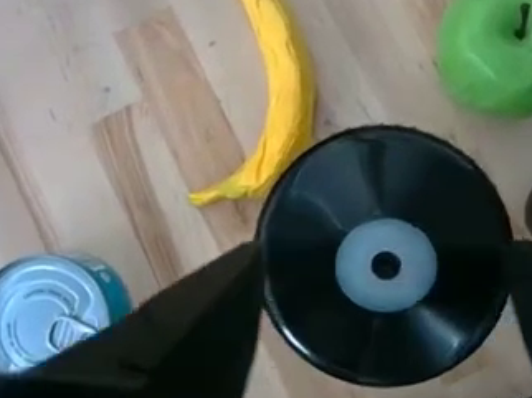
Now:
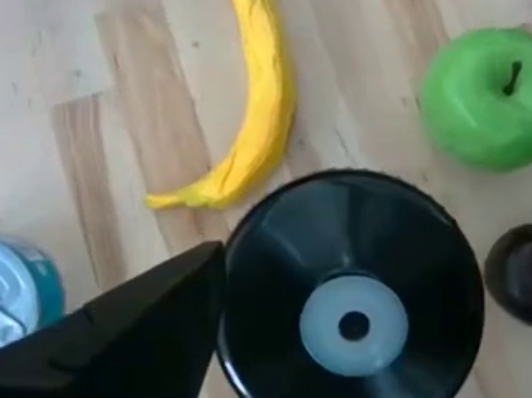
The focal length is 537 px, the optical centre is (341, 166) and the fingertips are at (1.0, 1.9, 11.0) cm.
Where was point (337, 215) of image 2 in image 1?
[361, 169]
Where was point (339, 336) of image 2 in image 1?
[373, 276]
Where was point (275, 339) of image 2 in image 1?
[319, 290]
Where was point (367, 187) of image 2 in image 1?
[386, 140]
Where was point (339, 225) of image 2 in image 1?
[363, 177]
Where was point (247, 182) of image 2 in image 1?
[280, 166]
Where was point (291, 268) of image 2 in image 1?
[323, 223]
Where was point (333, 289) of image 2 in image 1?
[361, 235]
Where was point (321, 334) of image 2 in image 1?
[356, 277]
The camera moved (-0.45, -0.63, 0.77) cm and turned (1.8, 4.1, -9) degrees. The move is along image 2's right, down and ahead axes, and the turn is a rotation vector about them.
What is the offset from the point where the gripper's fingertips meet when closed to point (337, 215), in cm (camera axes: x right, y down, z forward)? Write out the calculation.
Same point in image 1: (361, 169)
Lens distortion: small
Without the rotation = (361, 169) rotated by (-1.8, -4.1, 9) degrees = (321, 186)
Disparity in y = 186 − 215 = -29 px
Pixels from centre = 186 − 166 = 20 px
Depth = (focal length × move down − pixels from centre × move ahead) / disparity = (537 × (-0.63) − 20 × 0.77) / (-29) = (-338.31 − 15.4) / (-29) = -353.71 / (-29) = 12.2 cm
Right of the camera = (x − centre x) × depth / focal length = (337 − 341) × 12.2 / 537 = -0.1 cm
Down from the camera = (y − centre y) × depth / focal length = (215 − 166) × 12.2 / 537 = 1.1 cm
Offset = (right, down, depth) − fingertips = (-0.1, 1.1, 12.2) − (1.0, 1.9, 11.0) = (-1.1, -0.8, 1.2) cm
Would the fingertips close on that exact spot? maybe
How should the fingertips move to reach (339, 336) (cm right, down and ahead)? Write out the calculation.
Same point in image 1: (373, 276)
Lens distortion: small
Without the rotation = (373, 276) rotated by (-1.8, -4.1, 9) degrees = (316, 294)
Disparity in y = 294 − 336 = -42 px
Pixels from centre = 294 − 166 = 128 px
Depth = (focal length × move down − pixels from centre × move ahead) / disparity = (537 × (-0.63) − 128 × 0.77) / (-42) = (-338.31 − 98.56) / (-42) = -436.87 / (-42) = 10.4 cm
Right of the camera = (x − centre x) × depth / focal length = (339 − 341) × 10.4 / 537 = 0.0 cm
Down from the camera = (y − centre y) × depth / focal length = (336 − 166) × 10.4 / 537 = 3.3 cm
Offset = (right, down, depth) − fingertips = (0.0, 3.3, 10.4) − (1.0, 1.9, 11.0) = (-1.0, 1.4, -0.6) cm
Would the fingertips close on that exact spot? maybe
